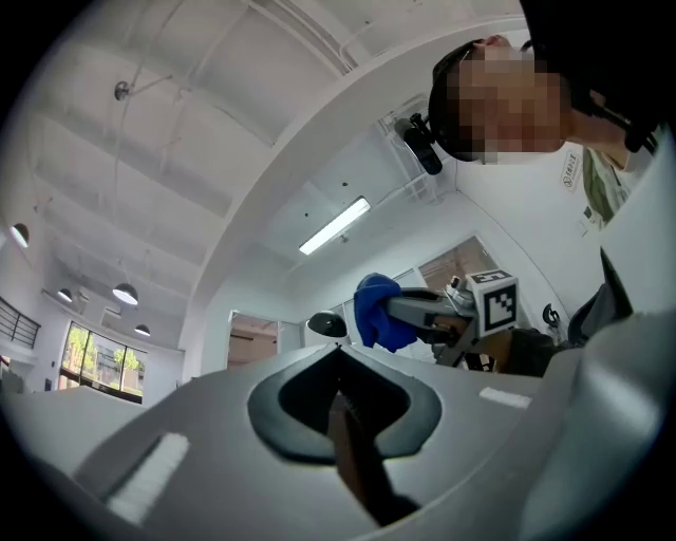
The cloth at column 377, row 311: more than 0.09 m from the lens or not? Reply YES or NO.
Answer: YES
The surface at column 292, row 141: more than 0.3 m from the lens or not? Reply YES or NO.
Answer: YES
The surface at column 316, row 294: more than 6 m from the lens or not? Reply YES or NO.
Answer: NO
